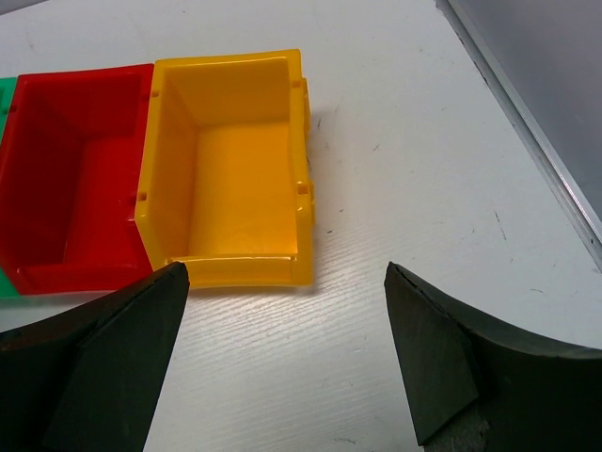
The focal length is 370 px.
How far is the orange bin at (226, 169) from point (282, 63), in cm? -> 10.9 cm
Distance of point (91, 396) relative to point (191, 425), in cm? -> 23.2 cm
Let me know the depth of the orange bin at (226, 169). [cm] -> 34.8 cm
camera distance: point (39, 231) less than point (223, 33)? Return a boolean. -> true
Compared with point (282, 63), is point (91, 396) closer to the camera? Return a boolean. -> true
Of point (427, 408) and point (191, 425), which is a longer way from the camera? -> point (191, 425)
